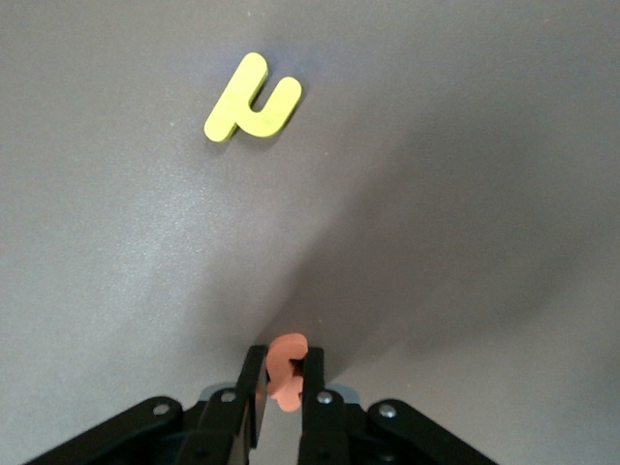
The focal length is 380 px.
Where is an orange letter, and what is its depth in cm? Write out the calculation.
Position in the image: (285, 366)
Endpoints: (279, 407), (290, 333)
Apparent span = √((290 − 279)² + (407 − 333)²) = 75 px
Actual span ≈ 3.1 cm
Depth = focal length × actual span / apparent span = 380 × 3.1 / 75 = 15.7 cm
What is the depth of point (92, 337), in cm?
15.5
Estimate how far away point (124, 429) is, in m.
0.101
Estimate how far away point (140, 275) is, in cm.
15.0
